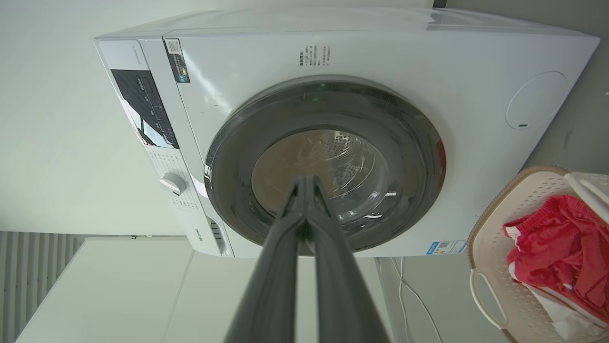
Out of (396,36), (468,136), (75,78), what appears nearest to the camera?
(396,36)

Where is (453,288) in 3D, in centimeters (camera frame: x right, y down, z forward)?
(54.9, 42.9, 82.7)

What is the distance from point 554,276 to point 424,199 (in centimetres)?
25.5

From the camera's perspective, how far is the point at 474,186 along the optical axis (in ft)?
1.79

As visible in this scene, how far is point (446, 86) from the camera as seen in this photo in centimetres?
39.5

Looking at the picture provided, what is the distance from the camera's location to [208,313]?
3.942ft

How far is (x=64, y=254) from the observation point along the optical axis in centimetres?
160.8

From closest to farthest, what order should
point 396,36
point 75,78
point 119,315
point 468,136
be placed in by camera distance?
point 396,36
point 468,136
point 75,78
point 119,315

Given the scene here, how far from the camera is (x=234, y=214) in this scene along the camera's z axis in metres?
0.54

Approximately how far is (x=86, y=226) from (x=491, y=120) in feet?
7.12

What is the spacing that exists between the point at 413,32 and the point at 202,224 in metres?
0.62

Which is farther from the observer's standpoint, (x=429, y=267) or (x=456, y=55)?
(x=429, y=267)

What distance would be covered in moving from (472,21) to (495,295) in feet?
1.78

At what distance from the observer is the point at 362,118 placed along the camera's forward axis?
397mm

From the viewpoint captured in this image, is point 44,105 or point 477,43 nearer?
point 477,43

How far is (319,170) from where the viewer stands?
0.57 meters

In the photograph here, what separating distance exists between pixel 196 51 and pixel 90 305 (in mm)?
1655

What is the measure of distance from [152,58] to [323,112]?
28.2 cm

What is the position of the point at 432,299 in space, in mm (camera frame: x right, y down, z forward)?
(552, 549, 973)

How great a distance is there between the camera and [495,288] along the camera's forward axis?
474 mm

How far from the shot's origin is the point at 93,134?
3.646 feet

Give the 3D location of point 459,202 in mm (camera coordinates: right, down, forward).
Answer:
(393, 82, 578)

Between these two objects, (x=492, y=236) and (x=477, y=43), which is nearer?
(x=477, y=43)
